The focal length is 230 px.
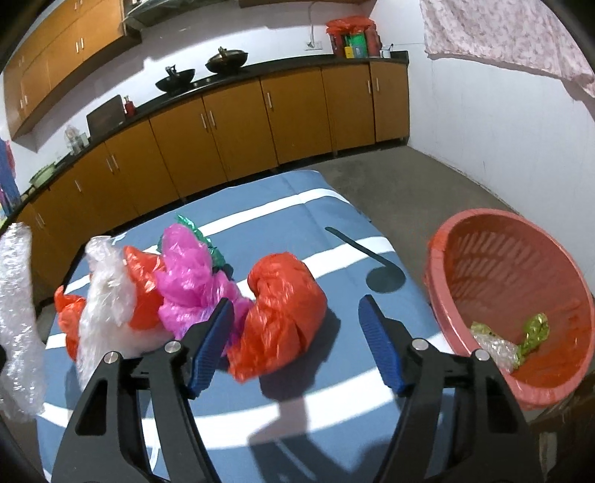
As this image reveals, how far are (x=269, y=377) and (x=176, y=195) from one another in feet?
5.404

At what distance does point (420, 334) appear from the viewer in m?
0.153

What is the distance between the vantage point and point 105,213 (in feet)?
4.380

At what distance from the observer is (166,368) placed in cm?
5.8

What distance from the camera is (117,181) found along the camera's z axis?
124.5cm

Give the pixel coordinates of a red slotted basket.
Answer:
[521,260]

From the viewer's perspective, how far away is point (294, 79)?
4.049ft

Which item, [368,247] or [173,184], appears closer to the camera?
[368,247]

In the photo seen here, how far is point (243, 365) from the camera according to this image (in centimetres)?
12.3

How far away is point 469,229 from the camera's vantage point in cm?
25.8

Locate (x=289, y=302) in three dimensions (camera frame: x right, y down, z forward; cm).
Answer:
(-0.5, 3.9, 14.1)

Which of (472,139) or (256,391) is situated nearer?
(256,391)

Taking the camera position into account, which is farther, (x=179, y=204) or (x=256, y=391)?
(x=179, y=204)

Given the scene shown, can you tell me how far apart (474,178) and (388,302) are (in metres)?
1.579

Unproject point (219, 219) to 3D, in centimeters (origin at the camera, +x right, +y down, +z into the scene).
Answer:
(-12.1, -3.4, 34.2)

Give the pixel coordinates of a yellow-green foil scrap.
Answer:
[534, 329]

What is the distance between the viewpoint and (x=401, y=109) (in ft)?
4.991

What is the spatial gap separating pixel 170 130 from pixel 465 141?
6.426 feet

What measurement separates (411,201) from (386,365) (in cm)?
127.7

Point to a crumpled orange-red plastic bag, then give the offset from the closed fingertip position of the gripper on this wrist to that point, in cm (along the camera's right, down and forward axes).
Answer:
[283, 312], offset (-1.0, 0.7, 0.7)

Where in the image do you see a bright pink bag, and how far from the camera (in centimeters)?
[190,282], 16.1 centimeters
